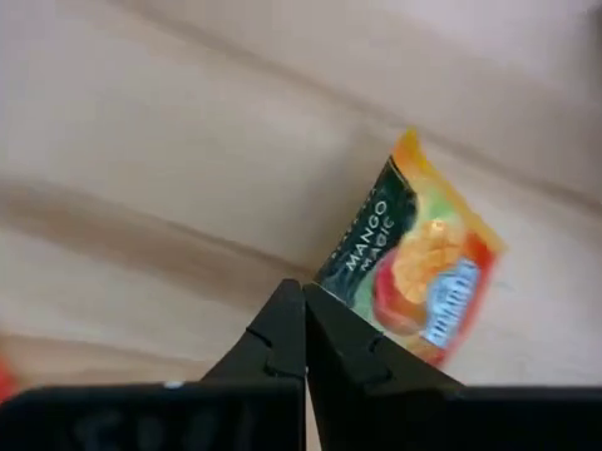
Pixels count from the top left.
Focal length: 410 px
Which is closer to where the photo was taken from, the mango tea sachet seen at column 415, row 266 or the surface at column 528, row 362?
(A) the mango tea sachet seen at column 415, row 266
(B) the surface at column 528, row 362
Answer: (A)
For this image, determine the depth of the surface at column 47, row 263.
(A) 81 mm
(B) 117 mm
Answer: (B)
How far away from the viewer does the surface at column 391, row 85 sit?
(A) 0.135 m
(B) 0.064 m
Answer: (A)
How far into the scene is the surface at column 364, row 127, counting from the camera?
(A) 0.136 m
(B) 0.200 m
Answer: (A)
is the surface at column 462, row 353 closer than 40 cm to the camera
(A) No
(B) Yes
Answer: (B)
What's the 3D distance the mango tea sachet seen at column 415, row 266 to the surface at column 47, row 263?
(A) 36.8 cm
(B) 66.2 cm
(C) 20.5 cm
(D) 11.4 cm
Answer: (D)
